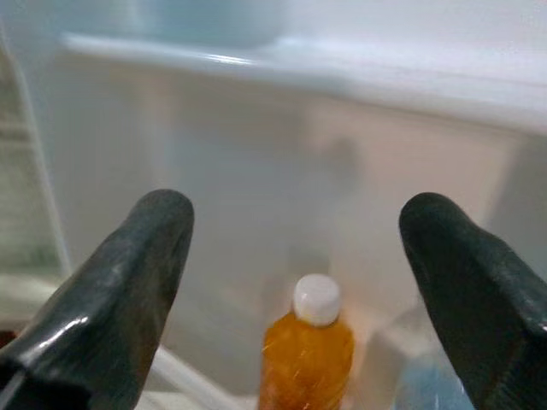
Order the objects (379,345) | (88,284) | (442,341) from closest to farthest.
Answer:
(88,284), (442,341), (379,345)

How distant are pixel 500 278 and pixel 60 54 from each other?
246 millimetres

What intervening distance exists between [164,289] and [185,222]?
0.78 inches

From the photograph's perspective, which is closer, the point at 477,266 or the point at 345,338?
the point at 477,266

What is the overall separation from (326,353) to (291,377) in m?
0.03

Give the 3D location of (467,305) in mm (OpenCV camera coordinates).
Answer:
(41, 22, 71)

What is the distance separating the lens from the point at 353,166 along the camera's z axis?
18.4cm

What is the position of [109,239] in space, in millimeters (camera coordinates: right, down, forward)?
(-35, 8, 73)

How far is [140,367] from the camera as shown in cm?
7.0

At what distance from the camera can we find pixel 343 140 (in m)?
0.18

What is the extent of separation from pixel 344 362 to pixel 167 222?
182mm

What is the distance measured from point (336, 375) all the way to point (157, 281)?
183 millimetres

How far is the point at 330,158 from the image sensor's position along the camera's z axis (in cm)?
19.0

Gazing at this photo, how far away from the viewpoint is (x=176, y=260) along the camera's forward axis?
0.09 m

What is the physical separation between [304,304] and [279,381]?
0.05 m

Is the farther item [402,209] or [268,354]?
[268,354]

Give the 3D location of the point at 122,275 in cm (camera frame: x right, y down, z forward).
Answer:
(-2.7, 1.3, 6.1)

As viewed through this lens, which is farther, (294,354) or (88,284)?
(294,354)

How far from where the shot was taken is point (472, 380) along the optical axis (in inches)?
2.78

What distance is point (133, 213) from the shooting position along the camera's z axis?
84 millimetres

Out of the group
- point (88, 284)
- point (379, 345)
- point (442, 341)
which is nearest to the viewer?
point (88, 284)

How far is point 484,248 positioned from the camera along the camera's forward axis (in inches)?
2.73

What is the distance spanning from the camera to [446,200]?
0.303 ft
